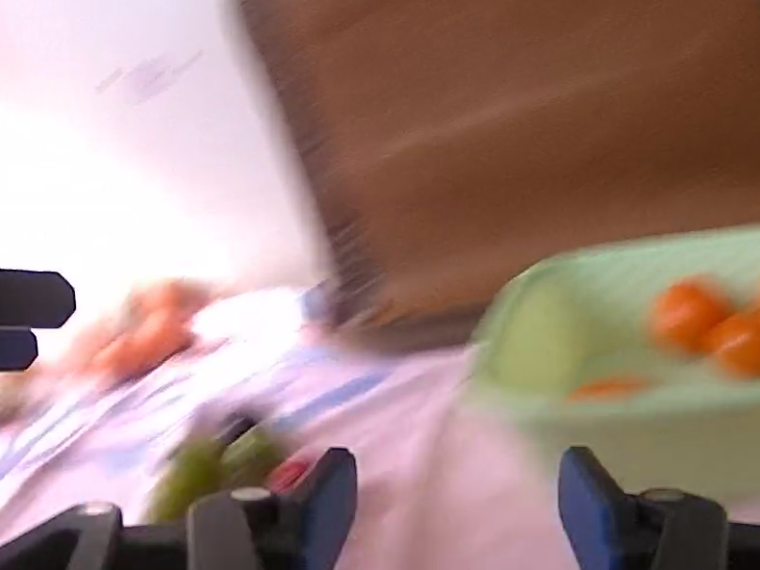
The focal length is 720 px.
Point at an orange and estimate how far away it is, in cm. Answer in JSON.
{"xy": [687, 308], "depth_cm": 32.7}
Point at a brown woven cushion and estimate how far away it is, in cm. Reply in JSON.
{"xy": [531, 38], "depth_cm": 44.8}
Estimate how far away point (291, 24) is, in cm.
47.2
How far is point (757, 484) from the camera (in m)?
0.222
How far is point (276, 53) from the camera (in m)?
0.483
